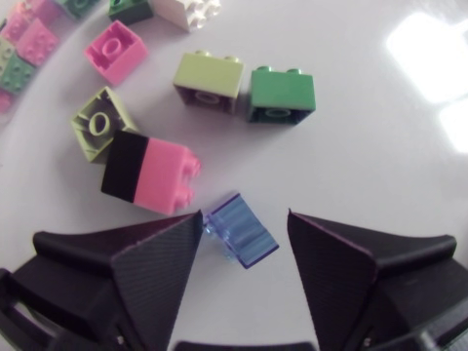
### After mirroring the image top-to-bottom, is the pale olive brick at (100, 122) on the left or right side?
left

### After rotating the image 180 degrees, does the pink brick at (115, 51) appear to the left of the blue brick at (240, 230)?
no

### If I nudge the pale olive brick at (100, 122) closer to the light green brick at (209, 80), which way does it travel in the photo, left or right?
right

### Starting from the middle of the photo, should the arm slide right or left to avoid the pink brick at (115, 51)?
right

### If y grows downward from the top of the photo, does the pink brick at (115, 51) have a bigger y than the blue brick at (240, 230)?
no

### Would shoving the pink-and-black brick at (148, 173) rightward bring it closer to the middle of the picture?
yes

